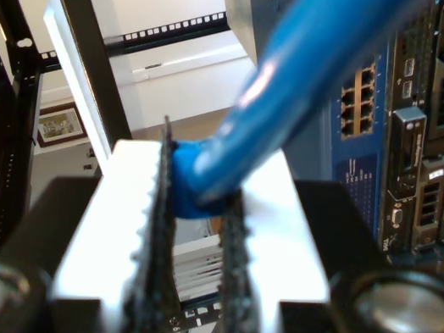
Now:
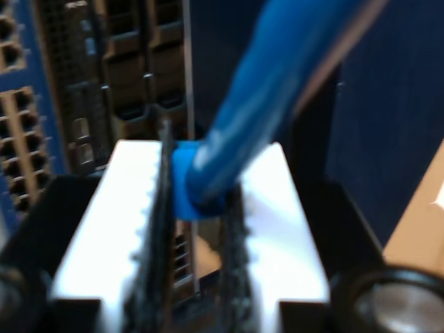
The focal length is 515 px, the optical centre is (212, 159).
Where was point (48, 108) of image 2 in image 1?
[387, 48]
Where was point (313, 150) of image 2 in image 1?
out of view
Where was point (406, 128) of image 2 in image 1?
out of view
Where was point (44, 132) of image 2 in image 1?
[378, 69]
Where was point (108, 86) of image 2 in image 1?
[439, 31]
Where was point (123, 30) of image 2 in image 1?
out of view
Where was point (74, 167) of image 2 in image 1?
[394, 101]
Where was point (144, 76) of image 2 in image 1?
out of view
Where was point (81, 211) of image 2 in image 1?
on the gripper
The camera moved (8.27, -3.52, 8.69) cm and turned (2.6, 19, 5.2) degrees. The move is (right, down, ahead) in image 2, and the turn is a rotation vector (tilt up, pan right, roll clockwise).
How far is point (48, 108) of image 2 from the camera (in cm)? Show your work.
Same point in image 1: (387, 48)
Lens distortion: small
With the camera's turn undone = (387, 48) rotated by (-2.6, -19, -5.2) degrees = (200, 70)
Parallax in x = 200 - 48 = 152 px
Pixels from centre = 200 - 212 = -12 px
Depth = (focal length * move right - pixels from centre * move ahead) / parallax = (515 * 8.27 - (-12) * 8.69) / 152 = (4259.05 - (-104.28)) / 152 = 4363.33 / 152 = 28.7 cm
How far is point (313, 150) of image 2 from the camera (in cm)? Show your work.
Same point in image 1: out of view, so can't triangulate
Estimated depth: about 44.1 cm
